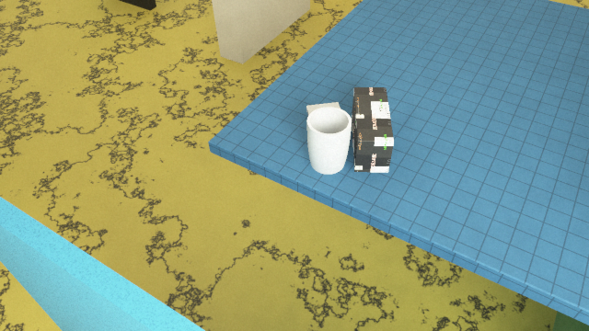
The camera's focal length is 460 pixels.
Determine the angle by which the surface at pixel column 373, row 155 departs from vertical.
Roughly 0 degrees
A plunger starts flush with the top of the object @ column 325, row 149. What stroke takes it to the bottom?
Roughly 9.2 centimeters
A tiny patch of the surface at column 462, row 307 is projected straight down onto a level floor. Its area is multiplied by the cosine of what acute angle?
Roughly 0 degrees
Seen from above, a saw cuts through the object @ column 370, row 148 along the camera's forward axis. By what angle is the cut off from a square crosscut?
Roughly 87 degrees
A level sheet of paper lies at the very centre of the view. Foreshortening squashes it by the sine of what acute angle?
Roughly 46 degrees
